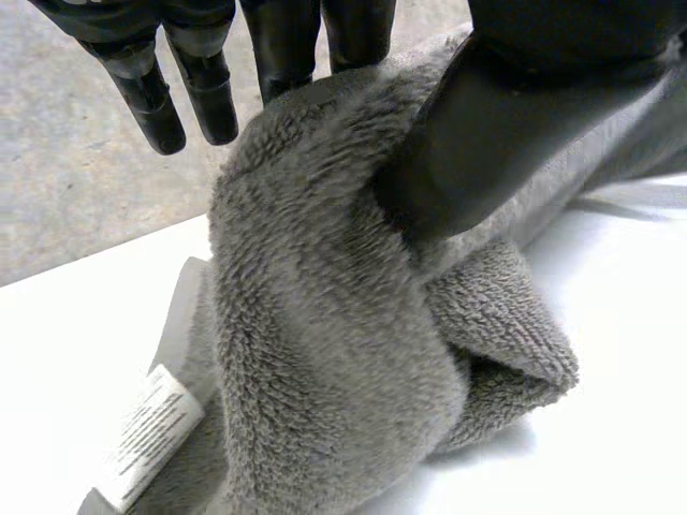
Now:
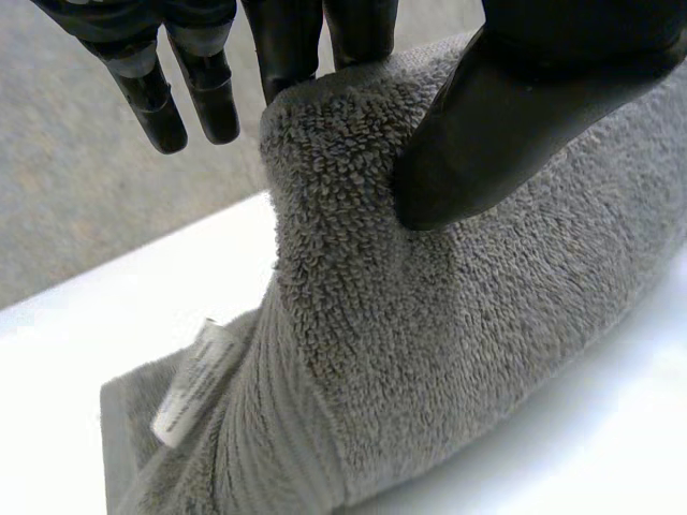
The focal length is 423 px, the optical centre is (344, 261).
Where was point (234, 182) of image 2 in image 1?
[201, 192]
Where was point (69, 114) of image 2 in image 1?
[9, 101]
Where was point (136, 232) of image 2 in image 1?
[84, 240]
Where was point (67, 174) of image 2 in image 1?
[3, 169]
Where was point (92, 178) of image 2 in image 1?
[34, 176]
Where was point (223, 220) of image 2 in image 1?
[183, 233]
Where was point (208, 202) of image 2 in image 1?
[170, 211]
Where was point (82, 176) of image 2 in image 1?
[21, 173]
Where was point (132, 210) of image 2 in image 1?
[80, 215]
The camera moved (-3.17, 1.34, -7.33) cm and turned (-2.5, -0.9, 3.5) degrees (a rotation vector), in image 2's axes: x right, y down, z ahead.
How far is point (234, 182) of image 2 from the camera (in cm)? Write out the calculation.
In image 1: (201, 192)
Lens distortion: small
Without the rotation = (201, 192) rotated by (2.5, 0.9, -3.5) degrees = (203, 182)
Shift in x = 203 − 234 = -31 px
Pixels from centre = 203 − 344 = -141 px
Depth = (focal length × move right − pixels from centre × move ahead) ÷ shift = (423 × (-3.17) − (-141) × (-7.33)) ÷ (-31) = (-1340.91 − 1033.53) ÷ (-31) = -2374.44 ÷ (-31) = 76.6 cm
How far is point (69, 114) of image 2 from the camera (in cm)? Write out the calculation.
In image 1: (9, 101)
Lens distortion: small
Without the rotation = (9, 101) rotated by (2.5, 0.9, -3.5) degrees = (5, 103)
Shift in x = 5 − 69 = -64 px
Pixels from centre = 5 − 344 = -339 px
Depth = (focal length × move right − pixels from centre × move ahead) ÷ shift = (423 × (-3.17) − (-339) × (-7.33)) ÷ (-64) = (-1340.91 − 2484.87) ÷ (-64) = -3825.78 ÷ (-64) = 59.8 cm
